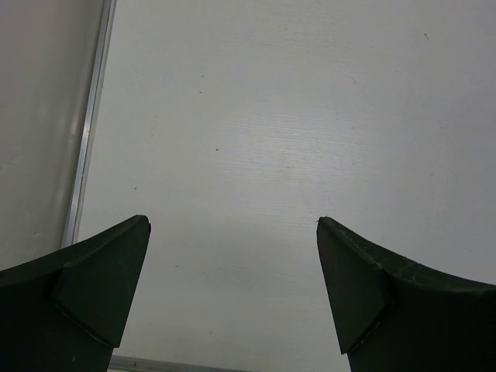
What distance is the metal rail near column 87, row 155 from the robot's fingertips? No need to be exact. Say it as you would aloud.

forty centimetres

